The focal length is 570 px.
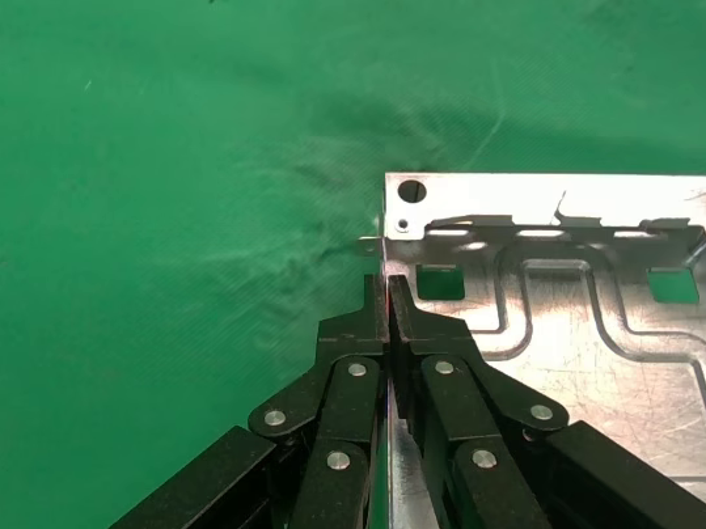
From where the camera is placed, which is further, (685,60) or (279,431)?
(685,60)

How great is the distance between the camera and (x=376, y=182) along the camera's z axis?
0.216m

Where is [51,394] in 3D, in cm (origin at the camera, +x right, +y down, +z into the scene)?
(-10.1, 4.4, 19.0)

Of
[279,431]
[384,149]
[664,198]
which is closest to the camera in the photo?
[279,431]

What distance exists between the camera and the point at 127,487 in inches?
7.40

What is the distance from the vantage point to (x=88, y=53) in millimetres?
218

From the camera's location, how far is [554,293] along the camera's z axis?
17.3 centimetres

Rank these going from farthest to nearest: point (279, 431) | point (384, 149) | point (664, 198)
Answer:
point (384, 149)
point (664, 198)
point (279, 431)

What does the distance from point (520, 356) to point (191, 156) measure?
5.48 inches

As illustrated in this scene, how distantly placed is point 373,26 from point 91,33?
109mm

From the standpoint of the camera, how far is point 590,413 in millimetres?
158

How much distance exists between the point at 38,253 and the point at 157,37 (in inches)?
3.72

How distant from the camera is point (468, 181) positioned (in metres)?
0.171

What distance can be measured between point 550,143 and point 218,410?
6.39 inches

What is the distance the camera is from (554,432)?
9.6cm

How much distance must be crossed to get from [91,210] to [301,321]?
8.6cm

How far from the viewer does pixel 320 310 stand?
7.96 inches

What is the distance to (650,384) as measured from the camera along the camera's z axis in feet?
0.529

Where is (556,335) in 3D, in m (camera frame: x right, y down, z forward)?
(0.060, 0.021, 0.167)

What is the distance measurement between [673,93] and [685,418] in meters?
0.149

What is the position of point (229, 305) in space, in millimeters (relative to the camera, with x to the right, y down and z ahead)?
(-45, 15, 207)

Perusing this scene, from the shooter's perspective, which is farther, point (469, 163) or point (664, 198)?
point (469, 163)
